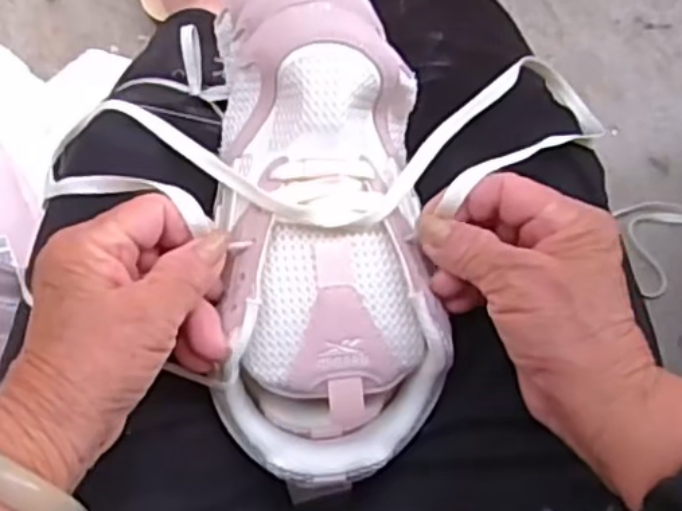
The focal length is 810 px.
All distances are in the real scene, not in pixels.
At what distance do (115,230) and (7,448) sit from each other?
90 millimetres

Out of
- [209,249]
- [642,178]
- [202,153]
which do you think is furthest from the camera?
[642,178]

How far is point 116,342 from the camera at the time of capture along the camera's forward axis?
295mm

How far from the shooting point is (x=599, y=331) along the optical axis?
0.30m

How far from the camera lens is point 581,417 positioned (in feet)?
1.00

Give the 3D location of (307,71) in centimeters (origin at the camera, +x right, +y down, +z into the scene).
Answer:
(-1.5, -8.3, 35.9)

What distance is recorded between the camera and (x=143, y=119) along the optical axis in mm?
390

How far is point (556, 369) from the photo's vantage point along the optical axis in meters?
0.31

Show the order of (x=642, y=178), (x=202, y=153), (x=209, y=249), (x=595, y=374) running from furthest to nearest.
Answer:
(x=642, y=178)
(x=202, y=153)
(x=209, y=249)
(x=595, y=374)

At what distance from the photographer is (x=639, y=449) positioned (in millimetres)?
292

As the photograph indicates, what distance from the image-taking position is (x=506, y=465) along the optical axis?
366 mm

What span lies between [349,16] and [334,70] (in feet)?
0.12

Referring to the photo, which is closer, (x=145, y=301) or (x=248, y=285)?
(x=145, y=301)

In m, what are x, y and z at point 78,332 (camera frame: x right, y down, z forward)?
(-0.096, 0.028, 0.293)

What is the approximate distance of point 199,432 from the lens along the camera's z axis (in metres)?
0.38

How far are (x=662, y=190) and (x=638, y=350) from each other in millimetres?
489

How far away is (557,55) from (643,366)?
1.715ft

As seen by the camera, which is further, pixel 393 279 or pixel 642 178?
pixel 642 178

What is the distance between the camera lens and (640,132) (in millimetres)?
760

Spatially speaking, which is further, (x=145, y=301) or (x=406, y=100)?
(x=406, y=100)

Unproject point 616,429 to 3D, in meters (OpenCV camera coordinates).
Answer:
(0.099, 0.062, 0.296)

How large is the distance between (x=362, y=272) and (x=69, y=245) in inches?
4.90

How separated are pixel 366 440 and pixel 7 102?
36.2 centimetres
